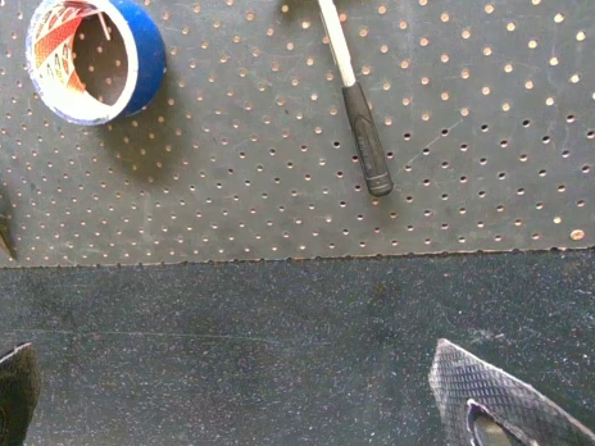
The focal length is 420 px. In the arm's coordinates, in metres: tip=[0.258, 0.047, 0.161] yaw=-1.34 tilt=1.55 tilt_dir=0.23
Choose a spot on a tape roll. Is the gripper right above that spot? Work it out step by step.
Tape roll: pixel (75, 4)
Where the gripper would land: below the image
Error right in the image ~ -0.102 m
Error up in the image ~ 0.255 m
Image right, in the arm's axes = (cos(yaw), sin(yaw)) = (cos(-1.34), sin(-1.34)) = (0.229, -0.973)
Image up, in the arm's axes = (-sin(yaw), cos(yaw)) = (0.973, 0.229)
Move = error right * image right + error up * image up = -0.102 * (0.229, -0.973) + 0.255 * (0.973, 0.229) = (0.225, 0.158) m
New position = tip + move = (0.258, 0.047) + (0.225, 0.158) = (0.483, 0.205) m
Length of the move = sqrt(0.225**2 + 0.158**2) = 0.275 m
Lined up (within 0.02 m)? 0.275 >= 0.02, so no
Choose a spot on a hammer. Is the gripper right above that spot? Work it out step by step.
Hammer: pixel (362, 124)
Where the gripper would land: below the image
Error right in the image ~ 0.082 m
Error up in the image ~ 0.229 m
Image right, in the arm's axes = (cos(yaw), sin(yaw)) = (cos(-1.34), sin(-1.34)) = (0.229, -0.973)
Image up, in the arm's axes = (-sin(yaw), cos(yaw)) = (0.973, 0.229)
Move = error right * image right + error up * image up = 0.082 * (0.229, -0.973) + 0.229 * (0.973, 0.229) = (0.242, -0.027) m
New position = tip + move = (0.258, 0.047) + (0.242, -0.027) = (0.500, 0.020) m
Length of the move = sqrt(0.242**2 + (-0.027)**2) = 0.244 m
Lined up (within 0.02 m)? 0.244 >= 0.02, so no
